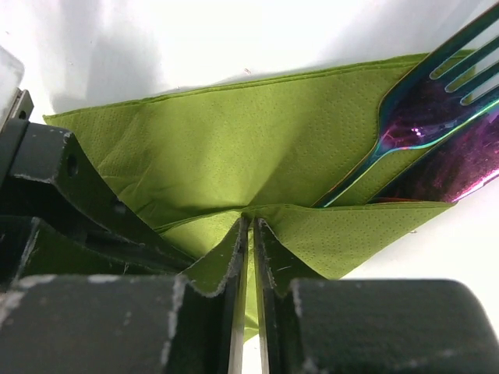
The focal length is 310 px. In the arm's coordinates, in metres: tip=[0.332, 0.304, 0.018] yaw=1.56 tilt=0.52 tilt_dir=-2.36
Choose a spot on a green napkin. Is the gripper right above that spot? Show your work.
Green napkin: pixel (192, 159)
Going straight down, the gripper lands at: (251, 222)
Offset right in the picture ≈ -0.030 m
Offset up in the picture ≈ 0.029 m
Picture right, in the arm's axes = (cos(yaw), sin(yaw)) = (cos(1.56), sin(1.56)) = (0.011, 1.000)
Picture up, in the arm's axes = (-sin(yaw), cos(yaw)) = (-1.000, 0.011)
Move = offset right × picture right + offset up × picture up = -0.030 × (0.011, 1.000) + 0.029 × (-1.000, 0.011) = (-0.029, -0.030) m
Target = tip + move = (0.332, 0.304) + (-0.029, -0.030) = (0.303, 0.274) m
Length of the move = √((-0.029)² + (-0.030)²) = 0.042 m
Lined up (within 0.02 m)? 0.042 ≥ 0.02, so no
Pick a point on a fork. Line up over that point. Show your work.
Fork: pixel (429, 105)
Going straight down, the gripper lands at: (251, 222)
Offset right in the picture ≈ 0.062 m
Offset up in the picture ≈ 0.064 m
Picture right, in the arm's axes = (cos(yaw), sin(yaw)) = (cos(1.56), sin(1.56)) = (0.011, 1.000)
Picture up, in the arm's axes = (-sin(yaw), cos(yaw)) = (-1.000, 0.011)
Move = offset right × picture right + offset up × picture up = 0.062 × (0.011, 1.000) + 0.064 × (-1.000, 0.011) = (-0.063, 0.063) m
Target = tip + move = (0.332, 0.304) + (-0.063, 0.063) = (0.269, 0.367) m
Length of the move = √((-0.063)² + 0.063²) = 0.089 m
Lined up already (within 0.02 m)? 0.089 ≥ 0.02, so no
